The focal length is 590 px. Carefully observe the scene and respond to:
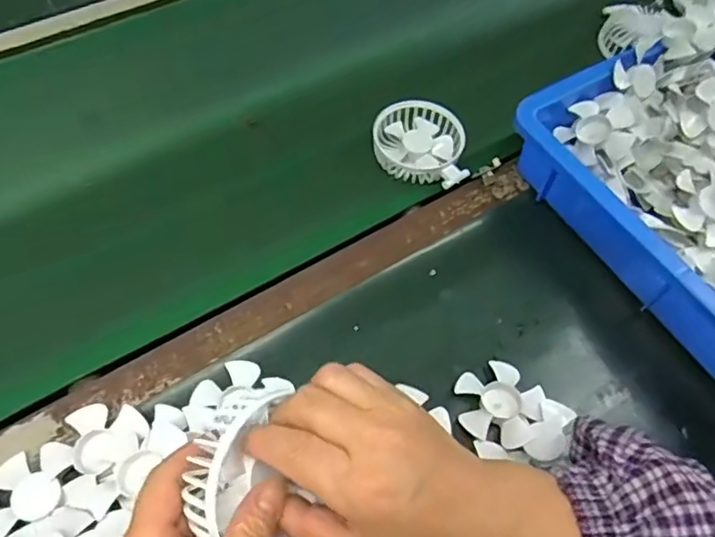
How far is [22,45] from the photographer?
663mm

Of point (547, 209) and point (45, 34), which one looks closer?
point (547, 209)

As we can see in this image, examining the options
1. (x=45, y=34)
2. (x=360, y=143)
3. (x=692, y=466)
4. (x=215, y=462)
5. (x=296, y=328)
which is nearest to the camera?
(x=215, y=462)

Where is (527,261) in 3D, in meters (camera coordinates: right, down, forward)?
(0.162, -0.007, 0.557)

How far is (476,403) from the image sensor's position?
1.529 ft

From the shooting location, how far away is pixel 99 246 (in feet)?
2.061

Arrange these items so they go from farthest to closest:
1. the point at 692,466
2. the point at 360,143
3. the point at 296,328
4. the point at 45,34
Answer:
the point at 45,34 > the point at 360,143 > the point at 296,328 > the point at 692,466

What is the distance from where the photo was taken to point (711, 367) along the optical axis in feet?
1.596

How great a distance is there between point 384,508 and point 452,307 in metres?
0.274

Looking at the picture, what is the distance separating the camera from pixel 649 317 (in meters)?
0.526

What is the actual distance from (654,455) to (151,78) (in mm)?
654

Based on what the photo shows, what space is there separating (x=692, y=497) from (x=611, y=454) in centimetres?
4.3

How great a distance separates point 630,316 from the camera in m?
0.538

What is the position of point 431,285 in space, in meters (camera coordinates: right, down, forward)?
(0.066, 0.015, 0.523)

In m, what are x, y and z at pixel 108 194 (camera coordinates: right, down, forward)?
(-0.258, -0.077, 0.614)

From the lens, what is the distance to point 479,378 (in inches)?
18.92

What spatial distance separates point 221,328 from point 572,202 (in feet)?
1.089

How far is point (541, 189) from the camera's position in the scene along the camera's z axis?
0.566 metres

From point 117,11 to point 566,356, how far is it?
640mm

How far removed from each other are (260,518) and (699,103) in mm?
546

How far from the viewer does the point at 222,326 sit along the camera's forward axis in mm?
493

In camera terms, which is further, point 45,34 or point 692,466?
point 45,34
